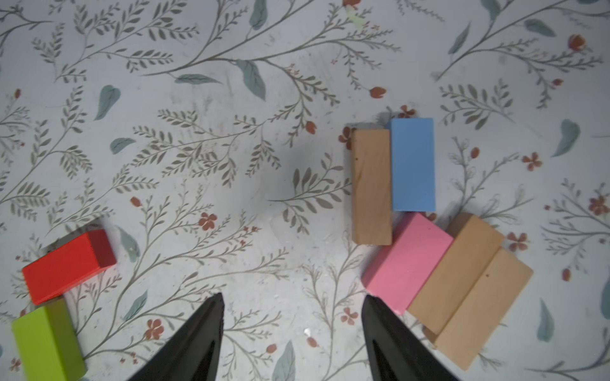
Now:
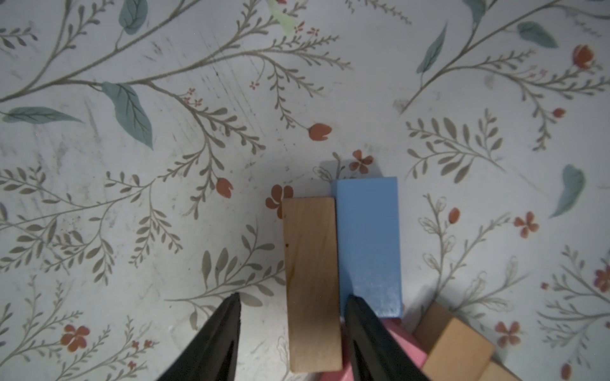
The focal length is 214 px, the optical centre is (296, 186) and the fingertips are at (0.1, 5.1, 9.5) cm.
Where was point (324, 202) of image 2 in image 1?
[383, 131]
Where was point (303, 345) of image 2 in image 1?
[365, 226]
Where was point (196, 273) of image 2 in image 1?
[289, 183]
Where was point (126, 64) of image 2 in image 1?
[252, 48]
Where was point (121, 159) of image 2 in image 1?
[245, 107]
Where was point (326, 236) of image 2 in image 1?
[383, 154]
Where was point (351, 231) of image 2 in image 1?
[400, 152]
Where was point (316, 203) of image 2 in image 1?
[377, 132]
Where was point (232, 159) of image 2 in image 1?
[317, 109]
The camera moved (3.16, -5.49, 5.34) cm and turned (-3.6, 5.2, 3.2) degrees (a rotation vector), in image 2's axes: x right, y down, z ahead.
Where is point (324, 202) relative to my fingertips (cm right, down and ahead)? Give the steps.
In image 1: (383, 131)
Lens distortion: small, but non-square pixels can throw off triangulation
Estimated depth: about 10.0 cm
Right of the camera = (x - centre x) * depth / focal length = (324 - 296) * 10.0 / 214 = 1.3 cm
Down from the camera = (y - centre y) * depth / focal length = (202 - 186) * 10.0 / 214 = 0.7 cm
Offset = (right, down, depth) - fingertips = (1.3, 0.7, 10.0) - (0.1, 5.1, 9.5) = (1.2, -4.4, 0.5) cm
Is that point where the fingertips would close? no
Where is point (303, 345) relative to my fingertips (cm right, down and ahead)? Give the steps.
In image 1: (365, 226)
Lens distortion: small
Without the rotation = (365, 226) rotated by (3.6, -5.2, -3.2) degrees = (345, 208)
Parallax in y = 208 - 345 = -137 px
Pixels from centre = 208 - 186 = 22 px
Depth = (focal length * move down - pixels from centre * move ahead) / parallax = (214 * (-5.49) - 22 * 5.34) / (-137) = (-1174.86 - 117.48) / (-137) = -1292.34 / (-137) = 9.4 cm
Right of the camera: about 0.3 cm
Down from the camera: about 6.6 cm
Offset = (right, down, depth) - fingertips = (0.3, 6.6, 9.4) - (0.1, 5.1, 9.5) = (0.2, 1.5, -0.1) cm
Is that point where the fingertips would close? maybe
